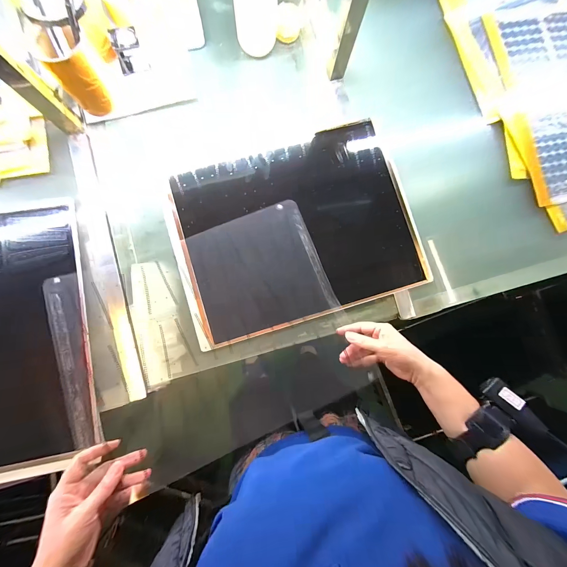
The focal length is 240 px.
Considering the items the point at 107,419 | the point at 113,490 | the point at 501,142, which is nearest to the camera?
the point at 113,490

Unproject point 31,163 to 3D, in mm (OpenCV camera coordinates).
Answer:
(-457, -217, 434)

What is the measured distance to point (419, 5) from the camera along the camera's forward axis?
0.55 metres

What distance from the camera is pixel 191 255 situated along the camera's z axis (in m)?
0.43

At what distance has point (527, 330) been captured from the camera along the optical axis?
122.6 cm

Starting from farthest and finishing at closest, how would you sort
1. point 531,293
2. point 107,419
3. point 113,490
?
point 531,293, point 107,419, point 113,490

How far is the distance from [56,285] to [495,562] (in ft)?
1.83

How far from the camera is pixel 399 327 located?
105.3cm

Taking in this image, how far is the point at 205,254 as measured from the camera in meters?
0.43

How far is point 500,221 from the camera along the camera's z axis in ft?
1.69

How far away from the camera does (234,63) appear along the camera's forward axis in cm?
49.2

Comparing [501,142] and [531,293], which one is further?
[531,293]

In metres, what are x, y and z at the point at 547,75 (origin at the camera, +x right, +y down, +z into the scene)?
(0.584, -0.459, 0.528)

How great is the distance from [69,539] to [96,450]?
85mm

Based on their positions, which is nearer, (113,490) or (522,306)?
(113,490)

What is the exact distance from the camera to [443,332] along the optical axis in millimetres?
1590

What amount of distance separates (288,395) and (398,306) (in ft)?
3.02

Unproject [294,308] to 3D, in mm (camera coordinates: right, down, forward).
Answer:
(20, 46, 441)

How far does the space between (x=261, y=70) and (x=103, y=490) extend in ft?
2.50

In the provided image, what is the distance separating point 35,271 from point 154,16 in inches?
20.33

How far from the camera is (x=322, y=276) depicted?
0.45 metres

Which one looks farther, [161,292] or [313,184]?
[313,184]

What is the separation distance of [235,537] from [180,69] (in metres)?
0.71
